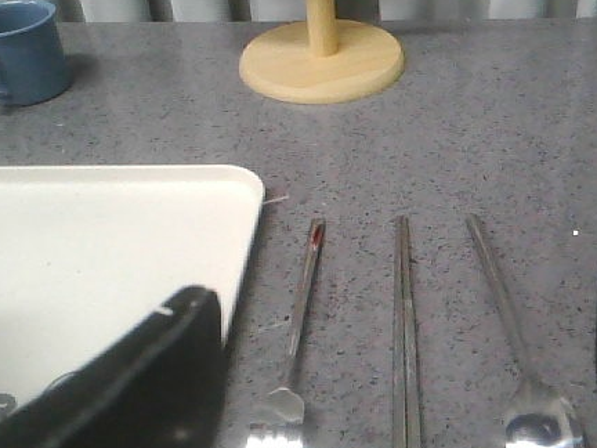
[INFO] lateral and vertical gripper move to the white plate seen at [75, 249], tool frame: 20.3 cm to the left, 13.7 cm down
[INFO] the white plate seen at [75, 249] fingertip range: 36.4 cm
